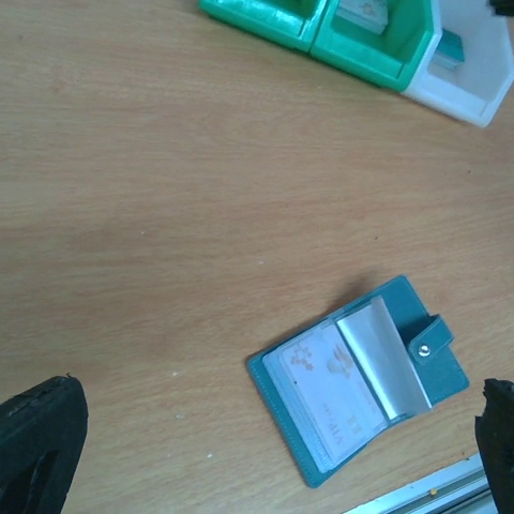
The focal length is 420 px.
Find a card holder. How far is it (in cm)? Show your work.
Position in the image: (311, 382)
Opposite edges: (277, 425), (449, 331)
Apparent size = √((449 − 277)² + (425 − 331)²) = 196 px
True size ≈ 15.1 cm
Depth = focal length × true size / apparent size = 420 × 15.1 / 196 = 32.4 cm
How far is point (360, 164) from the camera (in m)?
0.443
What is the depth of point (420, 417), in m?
0.360
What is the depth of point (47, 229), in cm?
30.2
